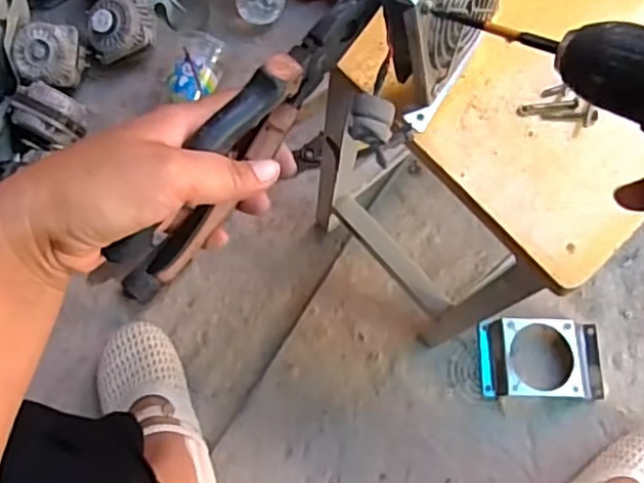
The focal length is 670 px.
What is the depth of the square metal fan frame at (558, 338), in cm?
80.5
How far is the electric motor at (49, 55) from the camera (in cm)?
91.6
